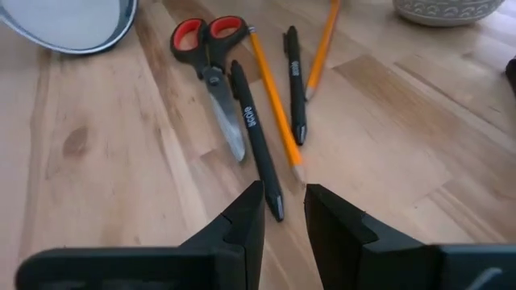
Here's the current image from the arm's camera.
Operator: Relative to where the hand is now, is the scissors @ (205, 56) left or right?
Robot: left
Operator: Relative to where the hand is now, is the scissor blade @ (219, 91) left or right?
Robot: left
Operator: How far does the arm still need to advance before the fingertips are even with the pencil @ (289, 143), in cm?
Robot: Around 5.3 centimetres forward.
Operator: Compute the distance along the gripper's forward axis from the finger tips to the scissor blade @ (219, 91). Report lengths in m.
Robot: 0.101 metres from the fingertips.
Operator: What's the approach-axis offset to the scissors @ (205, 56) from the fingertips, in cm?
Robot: Roughly 14.2 centimetres.
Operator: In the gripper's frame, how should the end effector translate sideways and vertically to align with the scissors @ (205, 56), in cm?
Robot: Go 6.2 centimetres left and 4.8 centimetres up.
